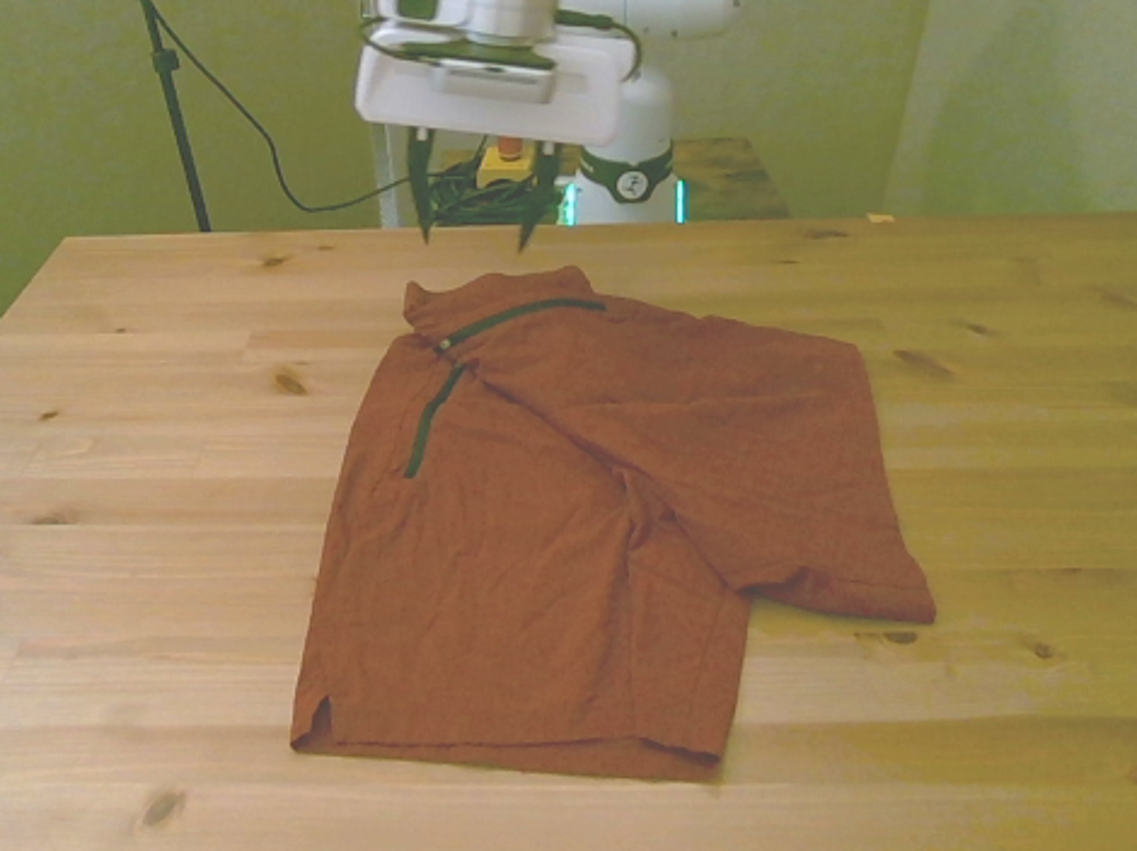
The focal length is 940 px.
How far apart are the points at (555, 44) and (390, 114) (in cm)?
13.4
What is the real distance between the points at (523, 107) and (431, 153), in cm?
8.1
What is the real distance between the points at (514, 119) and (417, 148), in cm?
8.0
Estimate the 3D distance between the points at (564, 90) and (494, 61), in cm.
5.7
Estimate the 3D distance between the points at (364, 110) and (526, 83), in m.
0.124
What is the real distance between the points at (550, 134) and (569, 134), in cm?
1.5
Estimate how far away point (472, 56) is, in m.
0.686
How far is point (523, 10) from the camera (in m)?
0.658
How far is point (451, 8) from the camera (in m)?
0.661
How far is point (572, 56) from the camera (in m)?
0.694
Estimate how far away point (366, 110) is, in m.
0.715
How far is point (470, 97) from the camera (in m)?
0.710
